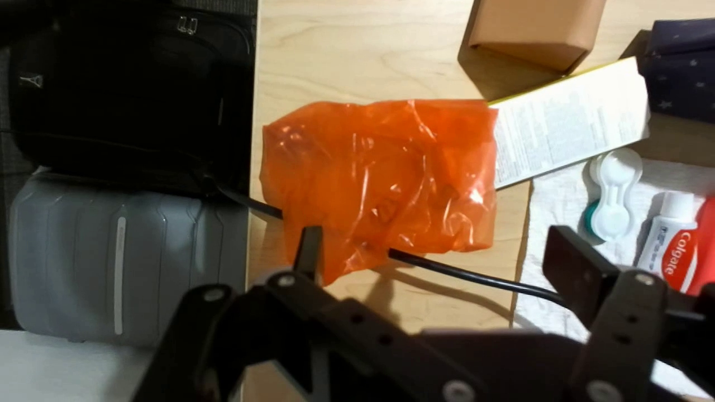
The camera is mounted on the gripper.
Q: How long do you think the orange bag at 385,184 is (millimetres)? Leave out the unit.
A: 148
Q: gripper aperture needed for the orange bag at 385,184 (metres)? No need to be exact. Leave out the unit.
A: 0.10
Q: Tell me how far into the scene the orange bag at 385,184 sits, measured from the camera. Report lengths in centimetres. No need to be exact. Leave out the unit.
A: 23
